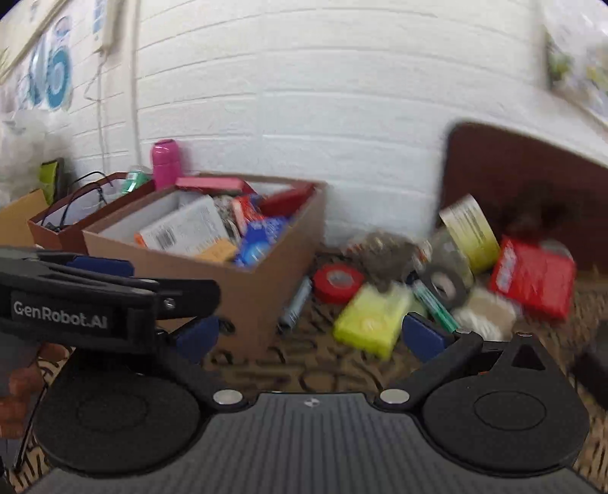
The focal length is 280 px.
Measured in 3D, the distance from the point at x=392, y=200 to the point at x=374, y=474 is 0.466 m.
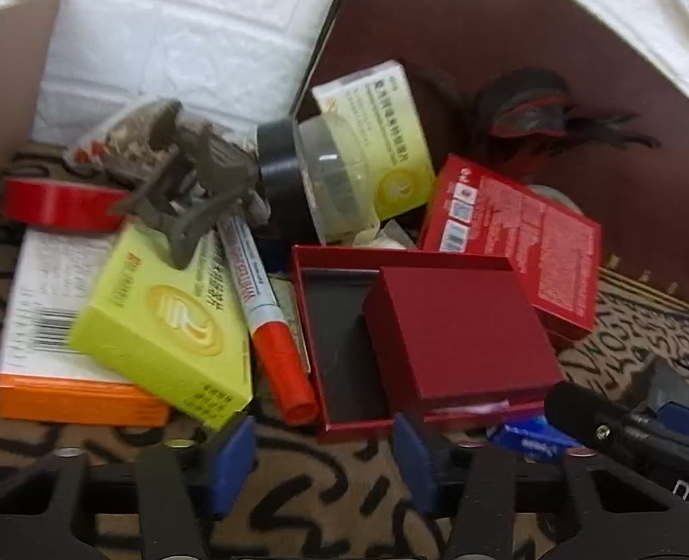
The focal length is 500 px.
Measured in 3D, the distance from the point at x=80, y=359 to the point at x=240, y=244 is 0.097 m.
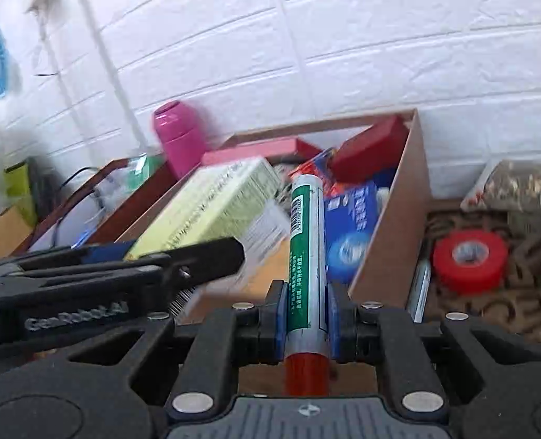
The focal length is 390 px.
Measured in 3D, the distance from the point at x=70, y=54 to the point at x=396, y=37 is 0.565 m.
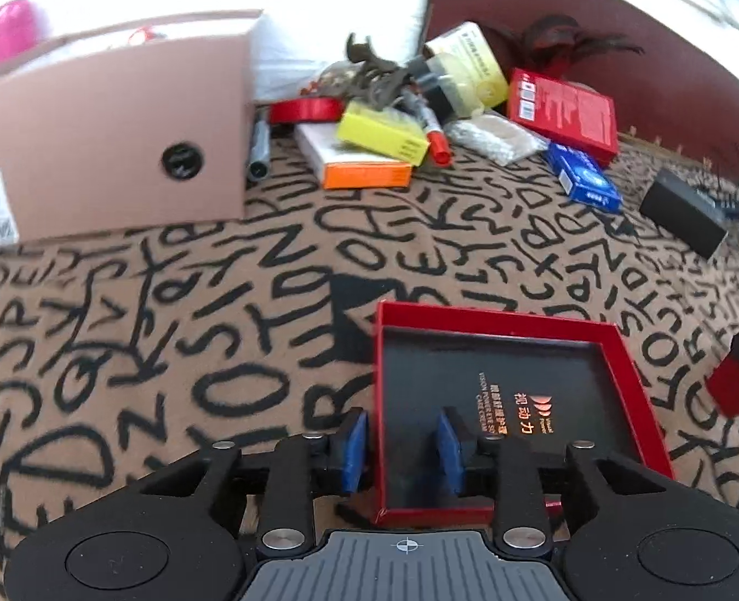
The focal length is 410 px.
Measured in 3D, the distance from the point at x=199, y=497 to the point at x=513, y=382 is 0.147 m.
